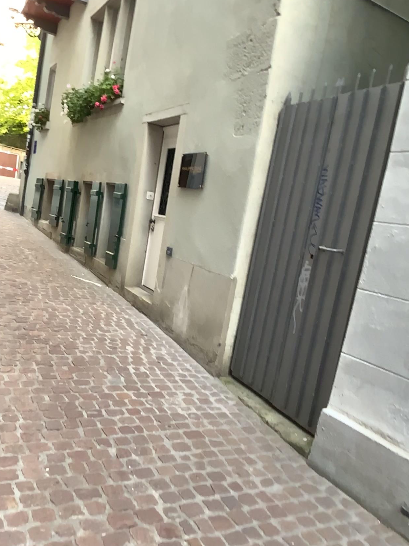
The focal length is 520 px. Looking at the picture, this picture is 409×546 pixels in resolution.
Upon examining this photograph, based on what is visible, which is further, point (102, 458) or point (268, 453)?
point (268, 453)

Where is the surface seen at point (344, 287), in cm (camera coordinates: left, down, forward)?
(-80, 8, 297)

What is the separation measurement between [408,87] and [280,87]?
1.34m

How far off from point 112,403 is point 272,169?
77.5 inches

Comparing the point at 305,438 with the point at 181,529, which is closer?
the point at 181,529

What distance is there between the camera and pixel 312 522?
90.8 inches

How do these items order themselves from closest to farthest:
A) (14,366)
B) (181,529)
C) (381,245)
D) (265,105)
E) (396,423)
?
(181,529) < (396,423) < (381,245) < (14,366) < (265,105)

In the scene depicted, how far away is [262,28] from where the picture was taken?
377 cm

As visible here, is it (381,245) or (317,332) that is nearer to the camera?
(381,245)

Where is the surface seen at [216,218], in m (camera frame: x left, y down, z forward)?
(-0.09, -0.43, 4.17)

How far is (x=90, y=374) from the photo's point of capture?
3524 millimetres

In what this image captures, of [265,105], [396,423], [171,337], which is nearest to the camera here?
[396,423]

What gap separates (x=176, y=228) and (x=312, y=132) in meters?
1.83

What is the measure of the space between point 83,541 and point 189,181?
326 cm

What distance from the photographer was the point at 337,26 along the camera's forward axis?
154 inches

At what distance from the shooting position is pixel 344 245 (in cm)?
302

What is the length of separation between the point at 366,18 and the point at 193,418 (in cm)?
325

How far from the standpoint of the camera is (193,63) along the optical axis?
488 cm

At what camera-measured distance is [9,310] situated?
15.0 feet

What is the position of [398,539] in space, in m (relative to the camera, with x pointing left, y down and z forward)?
(-0.86, 1.18, 2.29)

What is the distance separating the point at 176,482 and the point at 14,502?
73 centimetres

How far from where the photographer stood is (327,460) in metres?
2.72

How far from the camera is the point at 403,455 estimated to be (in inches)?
93.6
